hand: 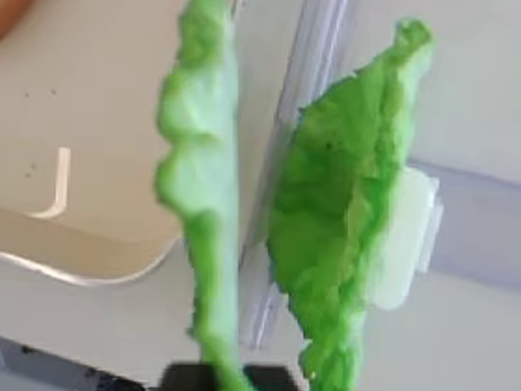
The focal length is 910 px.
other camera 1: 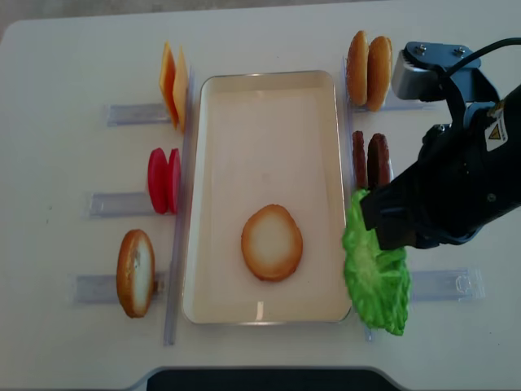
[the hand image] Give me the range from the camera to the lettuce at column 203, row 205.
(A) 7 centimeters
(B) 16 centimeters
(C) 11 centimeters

C

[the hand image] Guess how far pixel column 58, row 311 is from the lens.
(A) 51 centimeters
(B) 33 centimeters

B

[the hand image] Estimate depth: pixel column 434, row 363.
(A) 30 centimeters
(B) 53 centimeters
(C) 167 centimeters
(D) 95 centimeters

A

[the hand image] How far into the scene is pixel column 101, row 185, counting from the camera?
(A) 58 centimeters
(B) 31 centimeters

B

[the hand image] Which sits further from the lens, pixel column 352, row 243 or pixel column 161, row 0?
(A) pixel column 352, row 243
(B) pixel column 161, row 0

B

